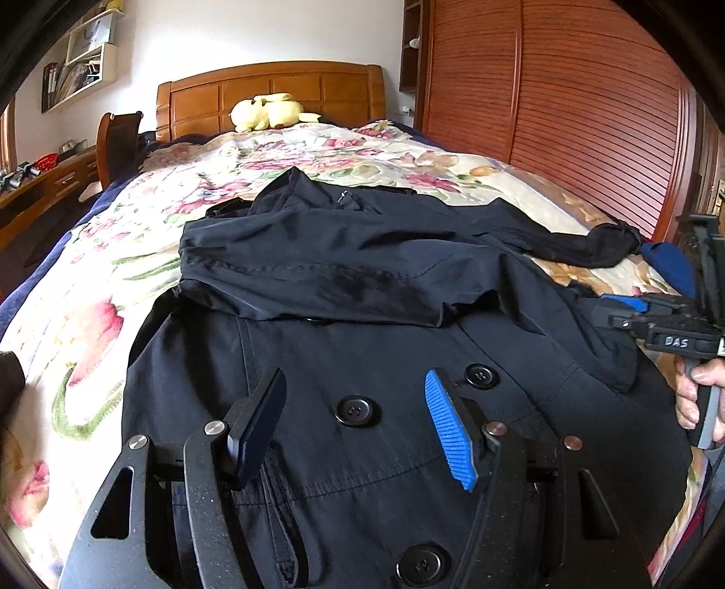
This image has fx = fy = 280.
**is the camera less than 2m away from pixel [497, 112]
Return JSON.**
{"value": true}

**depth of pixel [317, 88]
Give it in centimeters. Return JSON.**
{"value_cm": 131.2}

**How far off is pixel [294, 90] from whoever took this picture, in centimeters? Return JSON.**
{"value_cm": 127.8}

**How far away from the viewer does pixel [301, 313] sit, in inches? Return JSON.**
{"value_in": 8.4}

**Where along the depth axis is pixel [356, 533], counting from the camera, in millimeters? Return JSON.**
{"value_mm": 100}

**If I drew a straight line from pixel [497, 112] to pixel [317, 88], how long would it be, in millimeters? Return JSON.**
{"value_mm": 1070}

